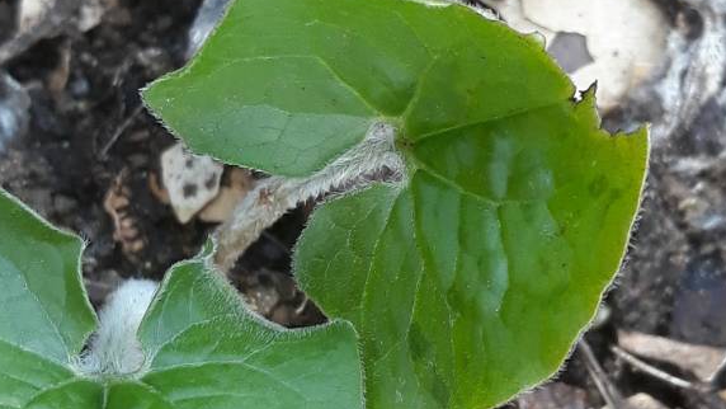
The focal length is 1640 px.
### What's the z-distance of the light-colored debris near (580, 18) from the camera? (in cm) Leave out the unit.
17.2

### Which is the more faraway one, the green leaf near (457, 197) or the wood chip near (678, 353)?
wood chip

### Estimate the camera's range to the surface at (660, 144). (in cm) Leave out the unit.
17.3

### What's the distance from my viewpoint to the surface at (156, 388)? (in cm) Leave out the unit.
14.1

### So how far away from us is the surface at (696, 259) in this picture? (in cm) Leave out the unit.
17.9

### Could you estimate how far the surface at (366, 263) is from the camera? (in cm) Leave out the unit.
14.7

